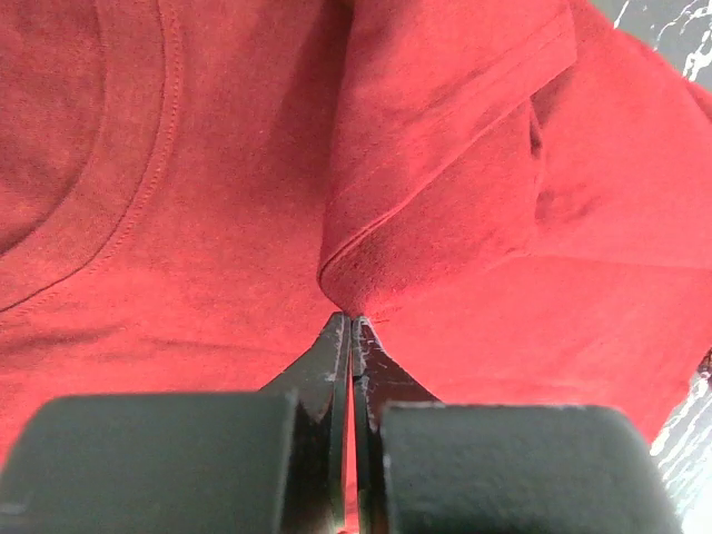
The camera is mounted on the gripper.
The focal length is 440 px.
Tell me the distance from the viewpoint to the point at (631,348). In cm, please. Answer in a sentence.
In this image, the depth of the point at (631,348) is roughly 37.1 centimetres.
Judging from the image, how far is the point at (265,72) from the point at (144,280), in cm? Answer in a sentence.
distance from the point at (265,72) to the point at (144,280) is roughly 9.6 centimetres
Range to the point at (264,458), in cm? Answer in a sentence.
The distance between the lens and the point at (264,458) is 3.3 centimetres.
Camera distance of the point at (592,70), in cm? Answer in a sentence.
The point at (592,70) appears at a camera distance of 22.5 centimetres.
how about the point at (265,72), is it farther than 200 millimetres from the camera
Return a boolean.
False
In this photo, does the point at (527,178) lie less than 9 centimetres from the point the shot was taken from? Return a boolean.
False
